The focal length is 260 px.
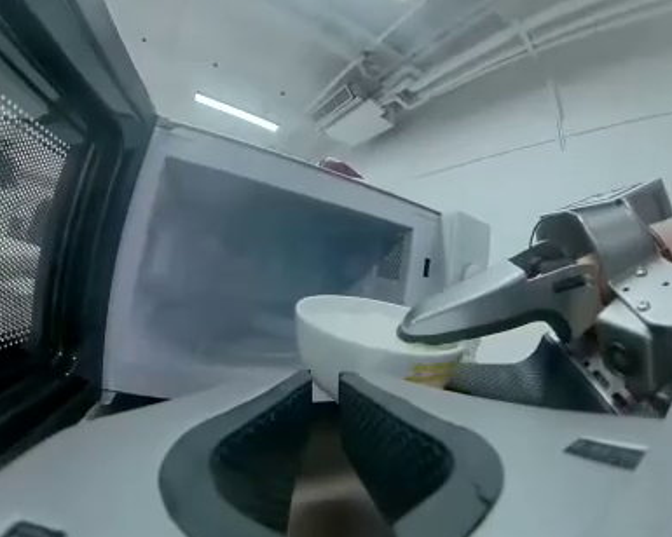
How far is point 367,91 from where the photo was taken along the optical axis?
2.652m

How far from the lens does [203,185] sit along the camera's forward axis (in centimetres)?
24.2

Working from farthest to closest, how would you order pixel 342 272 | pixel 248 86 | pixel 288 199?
pixel 248 86, pixel 342 272, pixel 288 199

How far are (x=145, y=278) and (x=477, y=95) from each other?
2.997 meters

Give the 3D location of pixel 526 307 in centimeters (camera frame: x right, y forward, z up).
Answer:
(9.6, 11.7, -2.2)

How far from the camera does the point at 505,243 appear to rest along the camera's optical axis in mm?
1806

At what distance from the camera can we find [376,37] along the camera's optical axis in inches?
83.46

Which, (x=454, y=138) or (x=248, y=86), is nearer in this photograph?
(x=454, y=138)

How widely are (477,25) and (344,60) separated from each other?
1.548 meters

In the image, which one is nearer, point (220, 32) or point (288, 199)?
point (288, 199)

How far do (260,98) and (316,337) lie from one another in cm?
446.7

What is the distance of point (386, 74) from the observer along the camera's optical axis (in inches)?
96.80

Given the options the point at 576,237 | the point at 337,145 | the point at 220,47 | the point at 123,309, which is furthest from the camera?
the point at 337,145

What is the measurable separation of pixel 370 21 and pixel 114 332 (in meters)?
3.184

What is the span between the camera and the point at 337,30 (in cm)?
215.2

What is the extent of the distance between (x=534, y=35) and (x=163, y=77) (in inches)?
186.27

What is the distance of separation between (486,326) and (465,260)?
21.1 cm

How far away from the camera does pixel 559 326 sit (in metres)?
0.116

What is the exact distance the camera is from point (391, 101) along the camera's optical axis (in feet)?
8.367

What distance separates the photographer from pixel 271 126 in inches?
140.00

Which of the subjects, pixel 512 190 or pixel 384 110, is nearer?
pixel 512 190

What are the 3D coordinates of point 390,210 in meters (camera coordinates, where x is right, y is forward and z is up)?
(0.063, 0.296, 0.067)

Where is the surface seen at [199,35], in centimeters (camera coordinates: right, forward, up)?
(-172.9, 233.8, 288.5)
